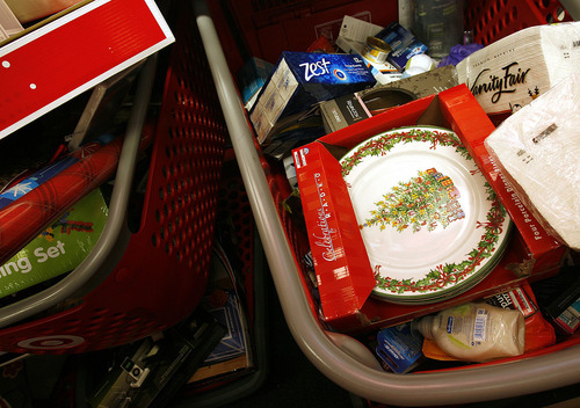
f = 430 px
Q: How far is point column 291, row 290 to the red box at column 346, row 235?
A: Best guess: 4.7 inches.
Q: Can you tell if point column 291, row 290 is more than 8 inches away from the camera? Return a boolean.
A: True
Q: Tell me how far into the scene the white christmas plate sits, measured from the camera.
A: Close to 24.8 inches.
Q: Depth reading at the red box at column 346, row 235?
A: 22.7 inches, roughly.
